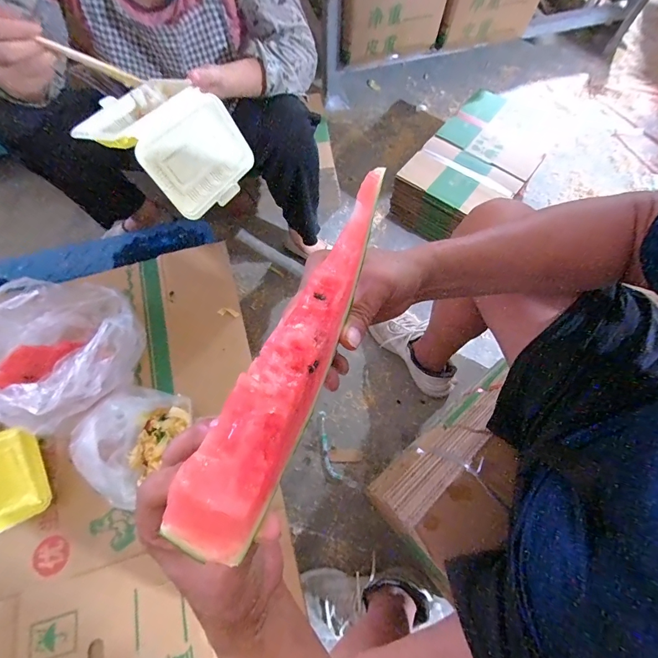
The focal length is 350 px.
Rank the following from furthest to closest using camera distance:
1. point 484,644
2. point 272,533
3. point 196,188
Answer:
point 196,188
point 484,644
point 272,533

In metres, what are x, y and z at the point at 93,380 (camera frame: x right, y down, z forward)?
(-0.400, 0.087, 0.591)

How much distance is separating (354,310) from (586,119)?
4.651 ft

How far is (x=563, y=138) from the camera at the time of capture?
3.706 ft

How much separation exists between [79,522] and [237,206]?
0.801 m

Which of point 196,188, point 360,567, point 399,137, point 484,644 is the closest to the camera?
point 484,644

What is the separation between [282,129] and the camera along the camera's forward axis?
0.620 m

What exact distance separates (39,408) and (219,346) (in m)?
0.299

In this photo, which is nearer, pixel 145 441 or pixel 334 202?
pixel 145 441

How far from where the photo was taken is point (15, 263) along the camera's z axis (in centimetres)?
83.0

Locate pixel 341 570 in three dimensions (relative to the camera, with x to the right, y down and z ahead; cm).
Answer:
(2.5, 48.9, 70.8)

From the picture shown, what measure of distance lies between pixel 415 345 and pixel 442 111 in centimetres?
90.5

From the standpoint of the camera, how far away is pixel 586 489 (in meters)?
0.387

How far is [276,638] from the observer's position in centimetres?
23.0

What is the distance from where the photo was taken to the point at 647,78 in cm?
126.7

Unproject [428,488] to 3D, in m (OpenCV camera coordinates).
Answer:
(0.147, 0.234, 0.514)

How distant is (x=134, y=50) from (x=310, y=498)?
0.902 metres

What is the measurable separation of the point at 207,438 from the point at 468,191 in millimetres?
923

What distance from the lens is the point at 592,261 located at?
36.1cm

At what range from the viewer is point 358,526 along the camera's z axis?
74.1 cm

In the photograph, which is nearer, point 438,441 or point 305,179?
point 438,441

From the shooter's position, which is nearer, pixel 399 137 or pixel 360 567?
pixel 360 567

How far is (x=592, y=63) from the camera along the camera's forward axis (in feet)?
4.212
